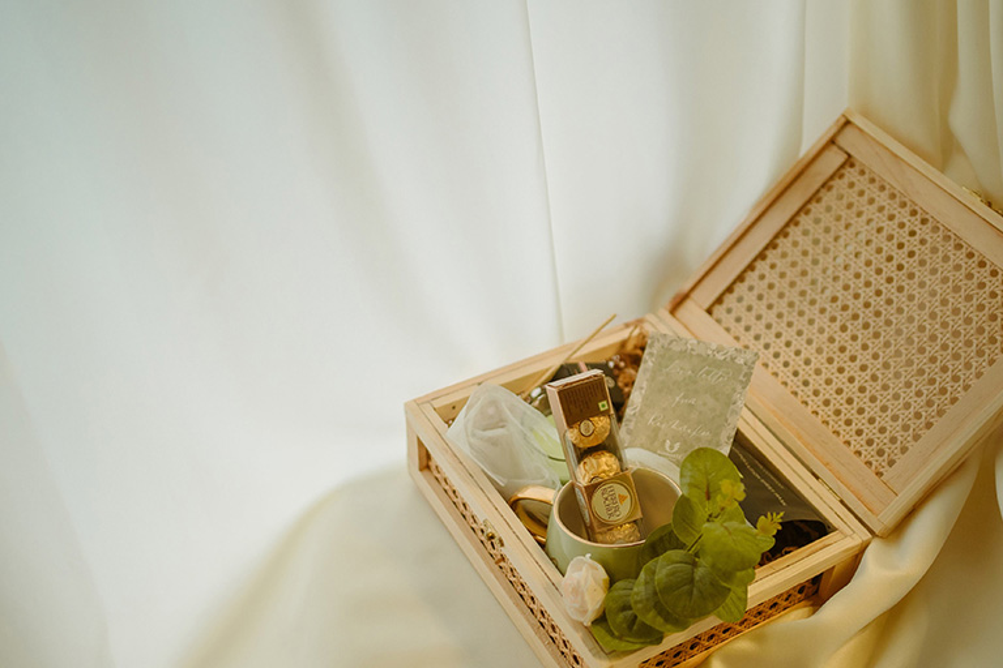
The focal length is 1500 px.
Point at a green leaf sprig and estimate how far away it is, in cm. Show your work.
Location: (690, 561)
Opposite edges: (624, 650), (742, 480)
Span in pixels = √((742 - 624)² + (650 - 480)²) = 207 px
True span ≈ 12.8 cm
Distance = focal length · true span / span in pixels = 1500 · 12.8 / 207 = 92.8 cm
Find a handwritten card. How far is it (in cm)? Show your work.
Location: (687, 395)
Opposite edges: (626, 446), (745, 349)
Span in pixels = √((745 - 626)² + (446 - 349)²) = 154 px
True span ≈ 11.2 cm
Distance = focal length · true span / span in pixels = 1500 · 11.2 / 154 = 109.1 cm
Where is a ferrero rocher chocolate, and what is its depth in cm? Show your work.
Location: (594, 457)
Opposite edges: (573, 376), (618, 540)
Span in pixels = √((618 - 573)² + (540 - 376)²) = 170 px
True span ≈ 11.2 cm
Distance = focal length · true span / span in pixels = 1500 · 11.2 / 170 = 98.8 cm
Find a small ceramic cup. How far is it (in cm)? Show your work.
Location: (571, 526)
Opposite edges: (524, 525), (671, 516)
Span in pixels = √((671 - 524)² + (525 - 516)²) = 147 px
True span ≈ 9.9 cm
Distance = focal length · true span / span in pixels = 1500 · 9.9 / 147 = 101.0 cm
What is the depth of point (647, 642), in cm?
94.2
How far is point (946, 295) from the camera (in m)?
1.086
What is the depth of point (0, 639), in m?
0.911
